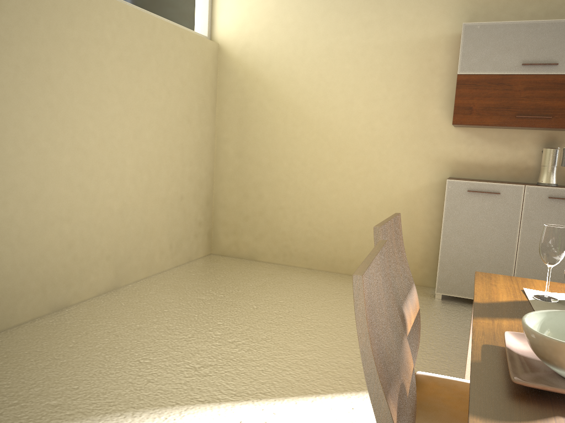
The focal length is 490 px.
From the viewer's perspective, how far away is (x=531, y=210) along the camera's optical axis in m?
3.78

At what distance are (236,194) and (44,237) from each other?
87.2 inches

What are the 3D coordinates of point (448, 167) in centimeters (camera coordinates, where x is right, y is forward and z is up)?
(146, 430, 39)

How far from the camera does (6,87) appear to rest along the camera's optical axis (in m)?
2.84

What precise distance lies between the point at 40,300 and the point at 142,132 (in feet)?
5.05

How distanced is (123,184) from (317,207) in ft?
6.07

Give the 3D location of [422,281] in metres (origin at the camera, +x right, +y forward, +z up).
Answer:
(1.28, 4.49, -0.64)

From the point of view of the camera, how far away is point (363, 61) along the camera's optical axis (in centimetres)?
447

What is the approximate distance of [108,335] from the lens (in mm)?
3012

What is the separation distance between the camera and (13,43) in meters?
2.85

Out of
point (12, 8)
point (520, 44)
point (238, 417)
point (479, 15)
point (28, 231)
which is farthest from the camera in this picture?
point (479, 15)

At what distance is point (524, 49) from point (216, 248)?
3.40 metres

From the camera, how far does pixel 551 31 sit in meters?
3.61

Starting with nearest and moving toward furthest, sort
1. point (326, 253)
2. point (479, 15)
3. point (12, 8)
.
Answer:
point (12, 8)
point (479, 15)
point (326, 253)

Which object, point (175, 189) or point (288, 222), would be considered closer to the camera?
point (175, 189)

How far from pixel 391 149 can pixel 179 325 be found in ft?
8.08

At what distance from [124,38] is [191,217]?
5.91 feet

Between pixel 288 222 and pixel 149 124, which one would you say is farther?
pixel 288 222

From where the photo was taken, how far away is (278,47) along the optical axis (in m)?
4.76

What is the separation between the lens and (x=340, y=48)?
4.54 m

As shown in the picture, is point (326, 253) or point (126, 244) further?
point (326, 253)

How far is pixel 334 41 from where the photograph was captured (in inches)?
179

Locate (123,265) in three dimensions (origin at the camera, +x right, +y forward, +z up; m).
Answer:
(-1.29, 3.96, -0.44)
